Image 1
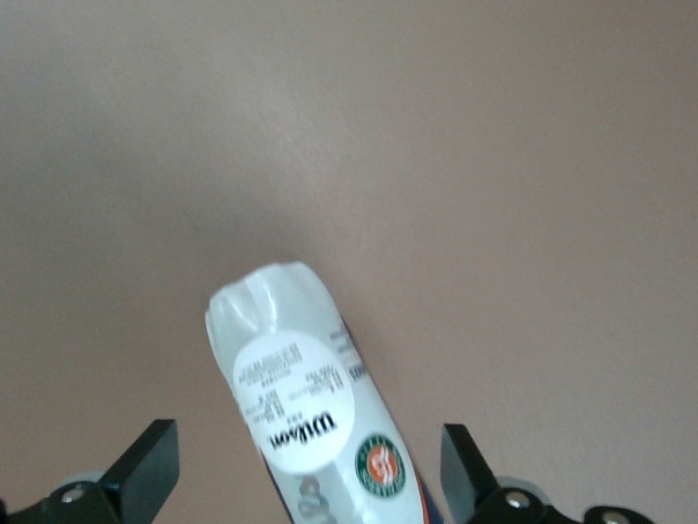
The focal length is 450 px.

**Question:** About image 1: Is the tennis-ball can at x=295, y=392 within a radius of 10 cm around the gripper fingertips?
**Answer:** yes

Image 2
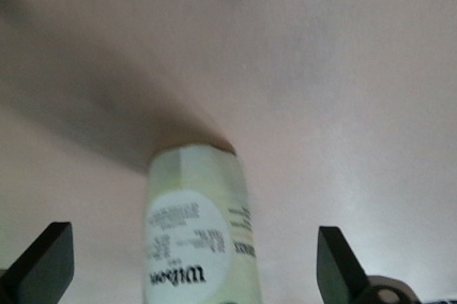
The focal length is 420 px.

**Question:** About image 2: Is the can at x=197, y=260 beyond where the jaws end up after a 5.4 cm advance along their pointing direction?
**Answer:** yes

